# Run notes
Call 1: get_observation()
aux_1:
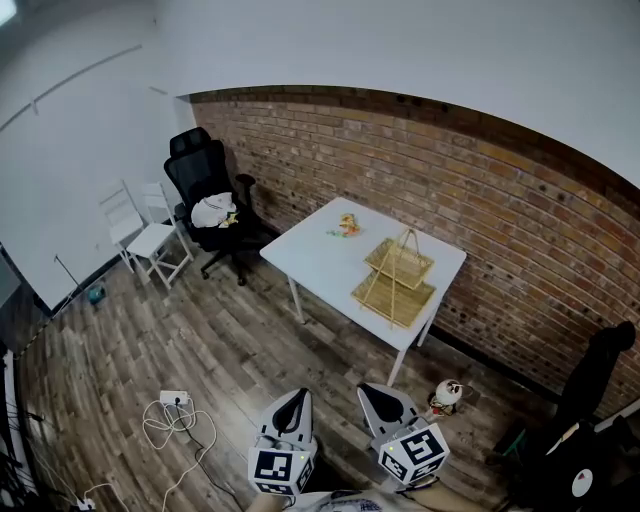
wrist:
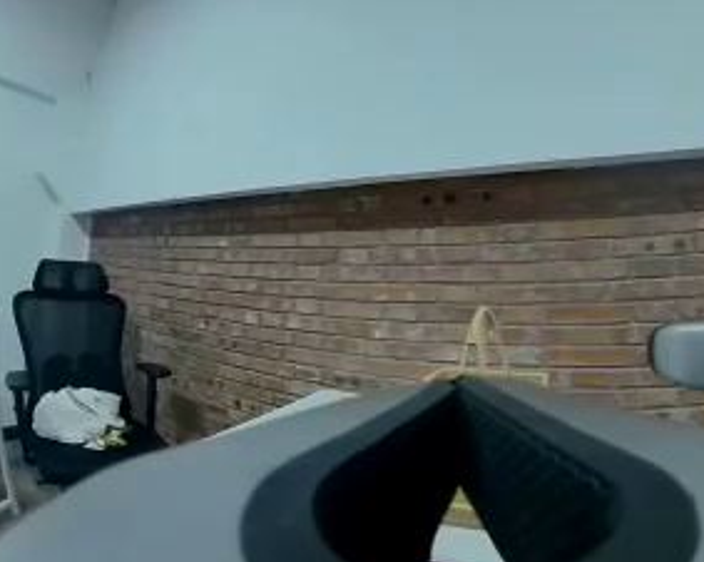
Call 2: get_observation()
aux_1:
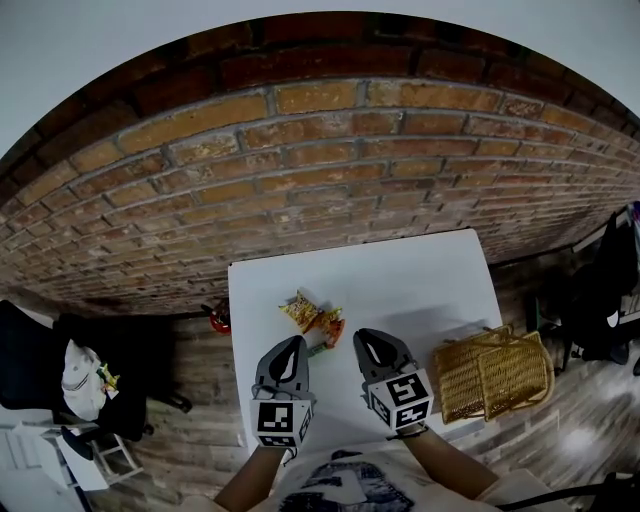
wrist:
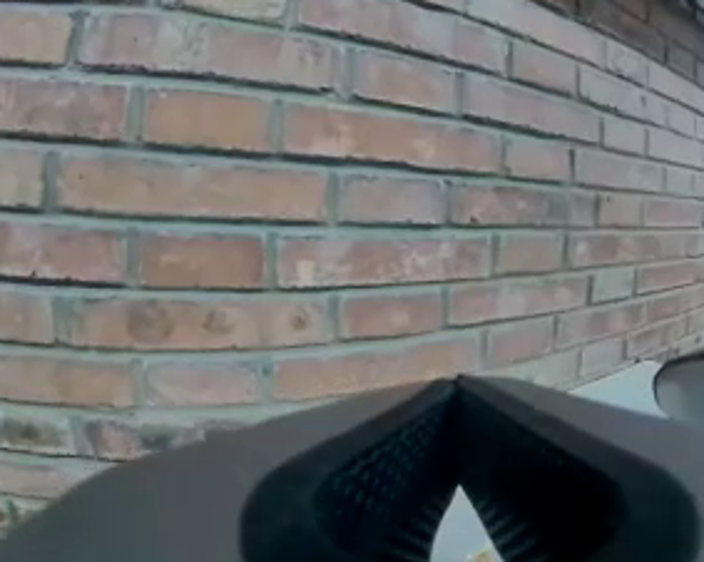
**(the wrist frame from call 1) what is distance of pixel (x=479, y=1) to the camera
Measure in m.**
0.874 meters

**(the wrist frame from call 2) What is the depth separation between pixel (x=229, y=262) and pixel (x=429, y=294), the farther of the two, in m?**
0.061 meters

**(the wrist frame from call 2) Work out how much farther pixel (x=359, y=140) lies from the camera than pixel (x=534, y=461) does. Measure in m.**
0.262 meters

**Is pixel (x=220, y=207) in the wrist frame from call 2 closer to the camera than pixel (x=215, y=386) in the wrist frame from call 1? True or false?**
true

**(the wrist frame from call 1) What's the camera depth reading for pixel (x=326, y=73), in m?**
1.159 meters

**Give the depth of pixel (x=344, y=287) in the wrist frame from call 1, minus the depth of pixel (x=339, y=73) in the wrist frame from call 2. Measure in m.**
0.983 meters

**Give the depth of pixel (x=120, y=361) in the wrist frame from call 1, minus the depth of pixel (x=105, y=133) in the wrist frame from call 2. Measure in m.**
1.512 meters

